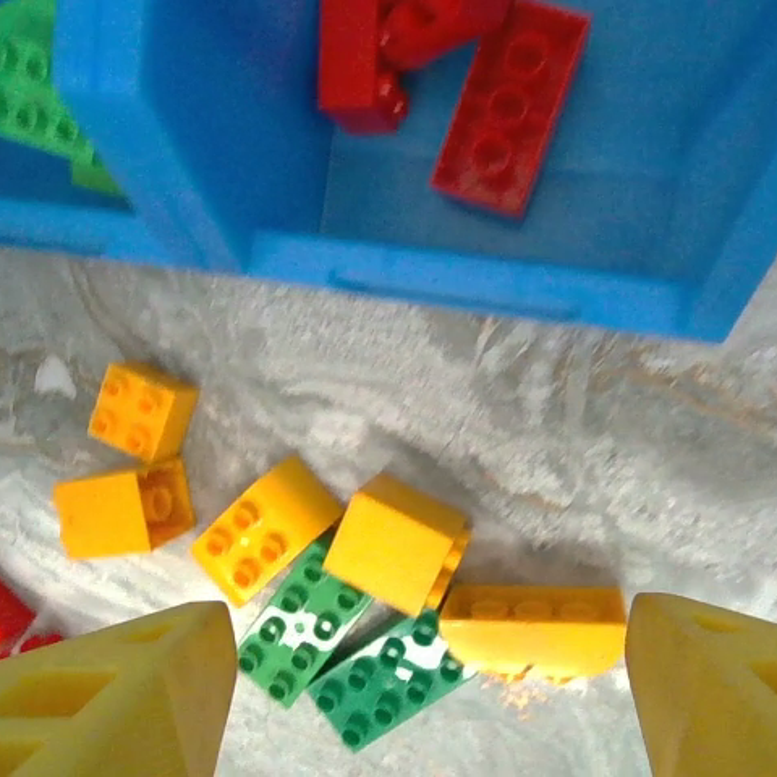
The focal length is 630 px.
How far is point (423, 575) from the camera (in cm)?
21.8
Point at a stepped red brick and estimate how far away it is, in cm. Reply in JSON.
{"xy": [424, 31], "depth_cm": 19.8}
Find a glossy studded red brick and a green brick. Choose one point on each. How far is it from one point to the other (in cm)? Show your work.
Glossy studded red brick: at (525, 63), depth ≈ 20.2 cm
Green brick: at (407, 670), depth ≈ 23.4 cm
Offset in the image plane ≈ 21.3 cm
Depth offset = 23.4 - 20.2 = 3.2 cm
Total distance = √(offset in the image plane² + depth offset²) = √(21.3² + 3.2²) = 21.5 cm
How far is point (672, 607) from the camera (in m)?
0.084
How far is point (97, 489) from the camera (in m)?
0.242
